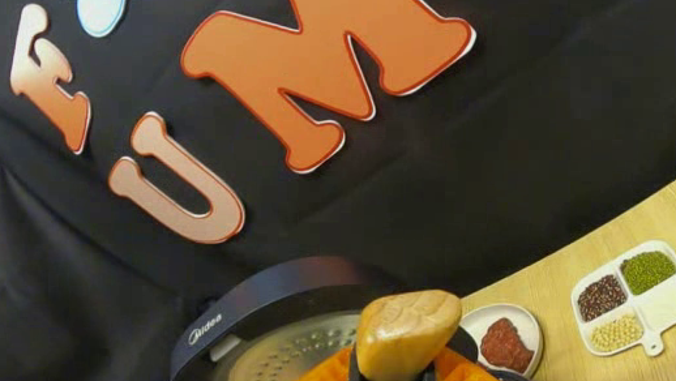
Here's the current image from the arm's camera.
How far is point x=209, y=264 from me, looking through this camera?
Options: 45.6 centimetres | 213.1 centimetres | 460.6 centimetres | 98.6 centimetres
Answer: 98.6 centimetres
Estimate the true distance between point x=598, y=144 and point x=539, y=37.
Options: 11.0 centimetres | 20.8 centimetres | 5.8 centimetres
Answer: 20.8 centimetres
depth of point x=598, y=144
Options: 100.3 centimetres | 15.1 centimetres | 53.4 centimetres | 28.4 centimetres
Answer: 53.4 centimetres
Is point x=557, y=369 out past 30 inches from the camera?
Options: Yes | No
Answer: No
